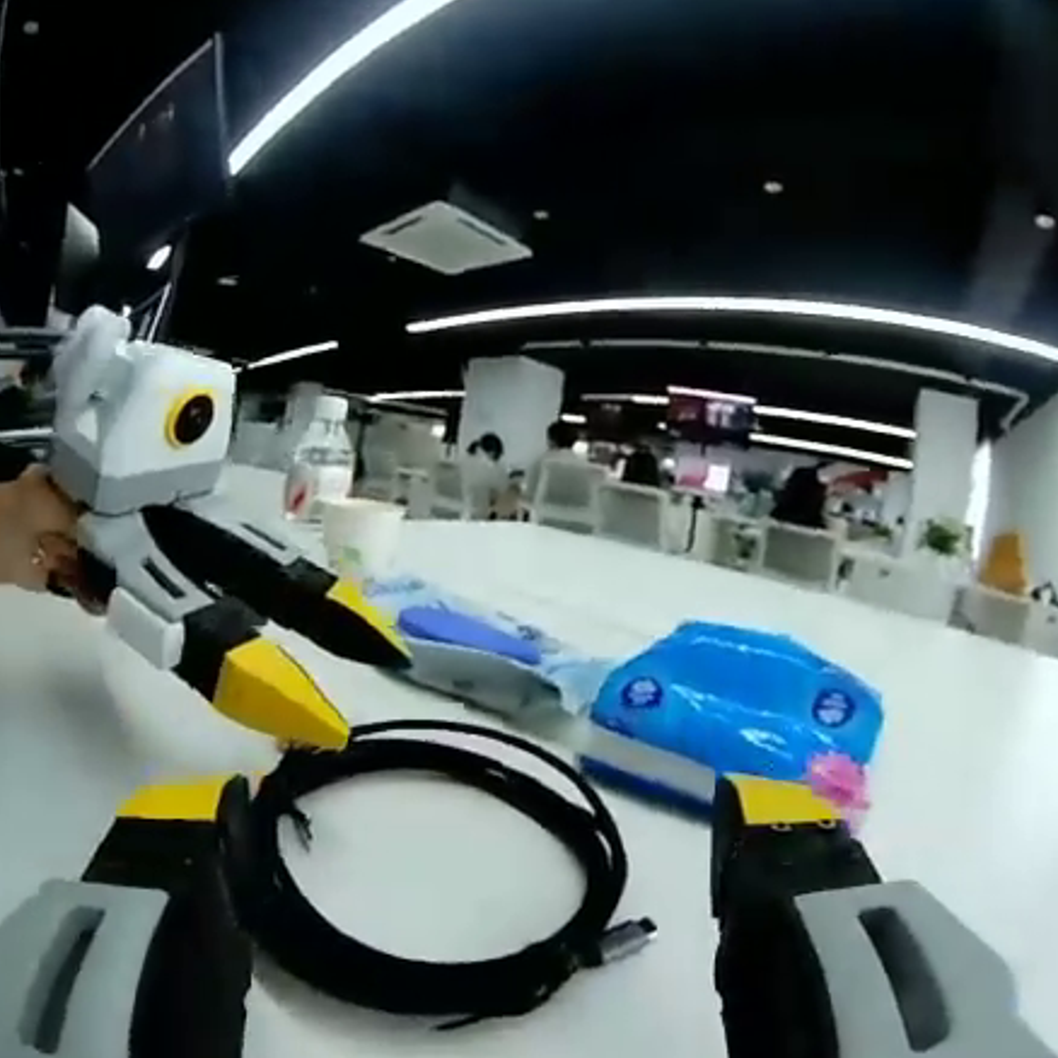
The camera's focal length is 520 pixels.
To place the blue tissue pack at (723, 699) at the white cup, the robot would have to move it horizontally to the left in the image.
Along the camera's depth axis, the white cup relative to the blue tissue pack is farther.
